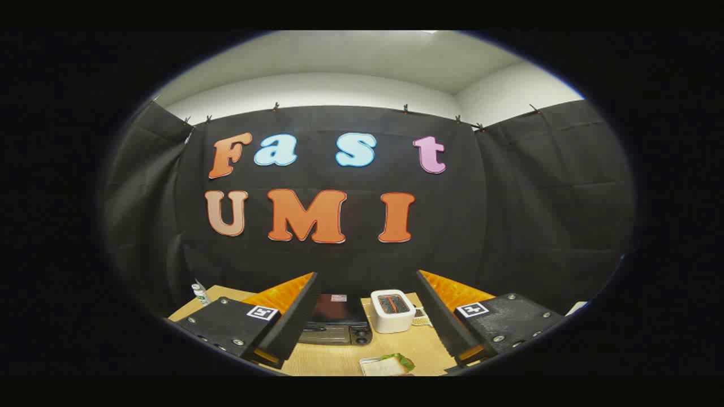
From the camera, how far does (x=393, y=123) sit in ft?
3.091

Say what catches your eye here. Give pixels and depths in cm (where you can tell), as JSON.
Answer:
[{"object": "food", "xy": [390, 364]}, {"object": "white toaster", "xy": [392, 311], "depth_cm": 52.5}, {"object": "small bottle", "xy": [199, 294]}, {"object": "toaster oven", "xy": [338, 328], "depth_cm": 41.5}]

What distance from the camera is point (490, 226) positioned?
3.175 feet

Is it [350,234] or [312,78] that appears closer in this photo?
[350,234]

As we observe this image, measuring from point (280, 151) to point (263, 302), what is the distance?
36.85 inches

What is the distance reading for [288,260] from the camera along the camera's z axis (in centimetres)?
81.0

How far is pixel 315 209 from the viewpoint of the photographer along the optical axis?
0.841 meters

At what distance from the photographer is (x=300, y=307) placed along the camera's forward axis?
9.7cm

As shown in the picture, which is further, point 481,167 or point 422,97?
point 422,97

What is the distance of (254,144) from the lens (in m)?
0.811

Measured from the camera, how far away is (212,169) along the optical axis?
759 mm

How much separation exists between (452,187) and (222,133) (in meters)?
1.452

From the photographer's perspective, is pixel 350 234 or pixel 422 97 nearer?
pixel 350 234

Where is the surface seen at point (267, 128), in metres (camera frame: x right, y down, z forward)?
(-0.557, -0.533, 0.828)

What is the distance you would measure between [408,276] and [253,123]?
1.316m

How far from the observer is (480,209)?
3.232 feet

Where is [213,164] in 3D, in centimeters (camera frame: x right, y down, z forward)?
(-89.3, -31.2, 76.0)

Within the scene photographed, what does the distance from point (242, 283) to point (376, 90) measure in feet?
8.514
